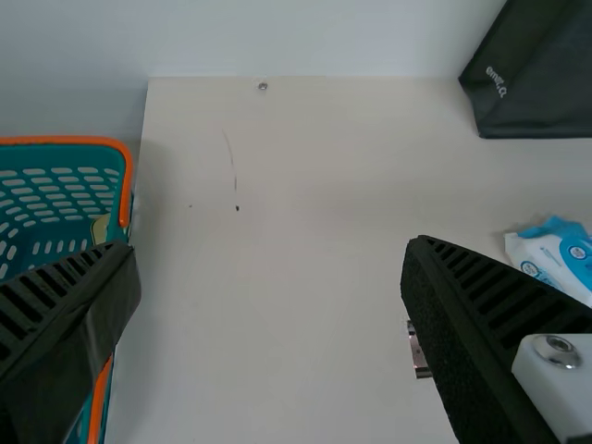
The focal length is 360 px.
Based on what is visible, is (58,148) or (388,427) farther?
(58,148)

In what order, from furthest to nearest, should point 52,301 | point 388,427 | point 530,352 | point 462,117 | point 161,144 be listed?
point 462,117
point 161,144
point 388,427
point 52,301
point 530,352

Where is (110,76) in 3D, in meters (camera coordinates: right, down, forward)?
(-0.272, -0.205, 0.524)

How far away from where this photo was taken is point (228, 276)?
0.412 meters

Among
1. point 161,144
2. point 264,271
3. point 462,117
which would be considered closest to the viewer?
point 264,271

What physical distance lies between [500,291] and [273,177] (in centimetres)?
40.6

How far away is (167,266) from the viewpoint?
1.355 ft

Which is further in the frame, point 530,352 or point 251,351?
point 251,351

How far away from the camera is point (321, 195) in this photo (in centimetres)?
46.9

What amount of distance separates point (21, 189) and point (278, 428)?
44.9cm

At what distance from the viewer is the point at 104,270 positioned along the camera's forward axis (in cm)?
9.7

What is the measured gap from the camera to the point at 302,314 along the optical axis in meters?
0.398

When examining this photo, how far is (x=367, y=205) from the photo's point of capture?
0.466 metres

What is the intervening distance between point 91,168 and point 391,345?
1.401ft

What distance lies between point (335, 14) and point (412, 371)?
17.65 inches

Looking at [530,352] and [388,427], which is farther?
[388,427]

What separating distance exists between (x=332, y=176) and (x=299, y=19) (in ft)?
0.698

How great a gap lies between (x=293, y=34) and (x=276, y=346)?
1.333 feet

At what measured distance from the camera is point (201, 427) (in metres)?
0.343

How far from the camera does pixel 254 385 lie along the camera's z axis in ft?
1.192

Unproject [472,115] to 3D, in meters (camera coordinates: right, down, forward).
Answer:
(0.271, -0.155, 0.551)

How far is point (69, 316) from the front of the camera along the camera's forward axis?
7.9cm

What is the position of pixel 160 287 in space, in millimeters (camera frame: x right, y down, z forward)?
(-152, 79, 402)
